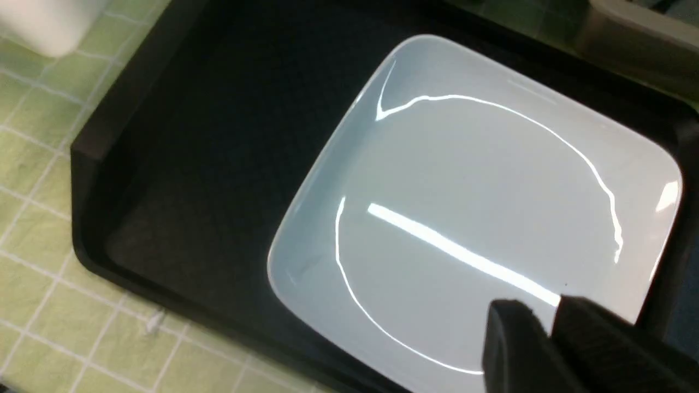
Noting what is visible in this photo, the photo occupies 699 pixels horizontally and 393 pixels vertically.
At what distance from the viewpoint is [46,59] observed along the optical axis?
0.385m

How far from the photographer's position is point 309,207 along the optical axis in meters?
0.355

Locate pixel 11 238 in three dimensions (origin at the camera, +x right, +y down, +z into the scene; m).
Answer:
(-0.245, 0.023, 0.349)

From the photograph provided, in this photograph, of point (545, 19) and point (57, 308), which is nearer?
point (57, 308)

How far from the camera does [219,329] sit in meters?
0.333

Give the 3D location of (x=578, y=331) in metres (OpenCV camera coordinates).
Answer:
(0.047, 0.027, 0.107)

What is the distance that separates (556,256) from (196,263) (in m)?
0.258

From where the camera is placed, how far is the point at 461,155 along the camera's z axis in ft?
1.239

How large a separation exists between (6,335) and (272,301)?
0.178 m

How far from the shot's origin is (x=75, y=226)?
1.106ft

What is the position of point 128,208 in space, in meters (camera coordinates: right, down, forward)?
(-0.166, 0.002, 0.357)

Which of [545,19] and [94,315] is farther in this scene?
[545,19]

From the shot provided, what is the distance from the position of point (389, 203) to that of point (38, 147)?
0.858ft

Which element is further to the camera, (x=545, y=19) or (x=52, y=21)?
(x=545, y=19)

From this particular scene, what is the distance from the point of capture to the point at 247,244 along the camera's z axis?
0.354 m

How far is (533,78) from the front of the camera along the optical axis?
40.2 cm

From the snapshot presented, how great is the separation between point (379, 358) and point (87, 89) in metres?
0.296

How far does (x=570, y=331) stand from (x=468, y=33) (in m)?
0.347

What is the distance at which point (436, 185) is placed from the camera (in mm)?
371

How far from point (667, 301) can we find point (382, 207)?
0.204m

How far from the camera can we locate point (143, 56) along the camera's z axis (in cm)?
36.0
